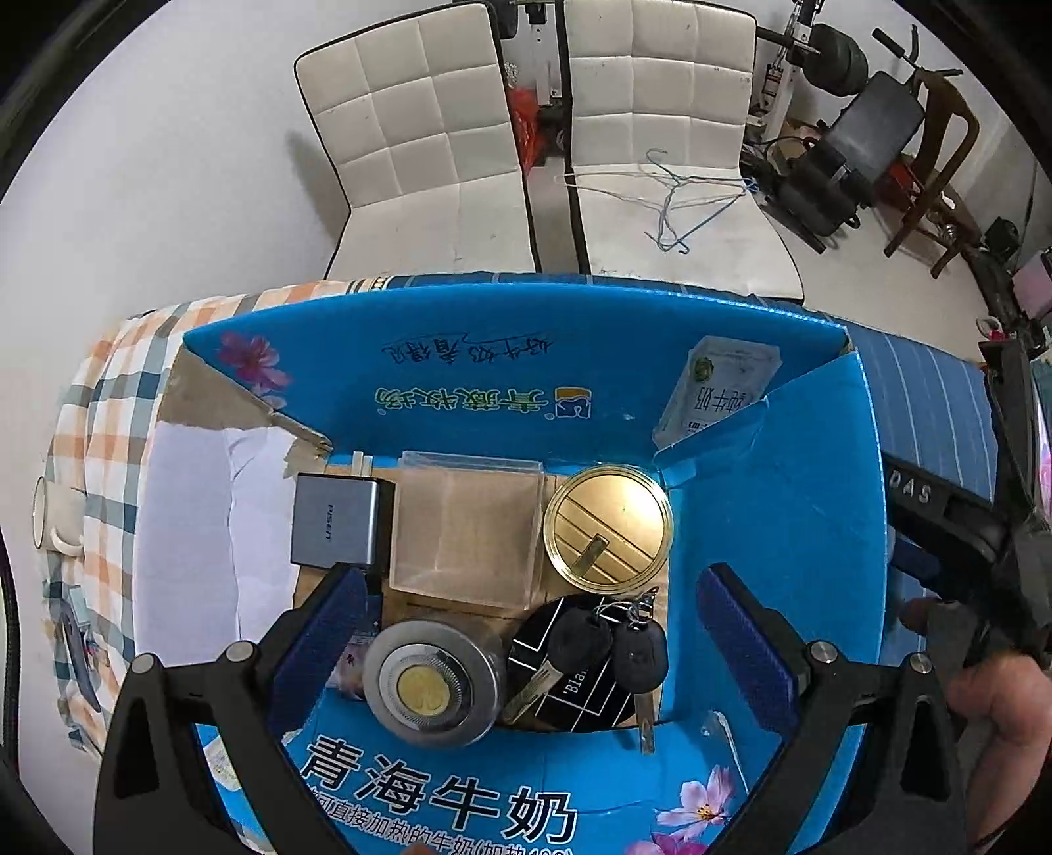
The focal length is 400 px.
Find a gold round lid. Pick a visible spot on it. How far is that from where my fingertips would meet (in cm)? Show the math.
Where the fingertips would meet: pixel (528, 551), depth ≈ 13.1 cm
Gold round lid: pixel (609, 527), depth ≈ 18.4 cm
Ahead = object depth − fingertip depth = 18.4 − 13.1 = 5.3 cm
Right of the fingertips ≈ 3.8 cm
Down from the fingertips ≈ 0.3 cm
Straight-line distance = √(ahead² + right² + down²) = √(5.3² + 3.8² + 0.3²) = 6.5 cm
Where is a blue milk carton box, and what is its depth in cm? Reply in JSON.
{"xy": [789, 474], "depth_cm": 14.4}
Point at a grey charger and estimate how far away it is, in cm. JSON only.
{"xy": [339, 523], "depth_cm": 19.8}
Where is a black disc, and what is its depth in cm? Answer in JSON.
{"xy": [592, 691], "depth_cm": 16.6}
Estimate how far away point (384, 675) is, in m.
0.157
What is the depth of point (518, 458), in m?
0.221
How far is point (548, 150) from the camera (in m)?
1.273
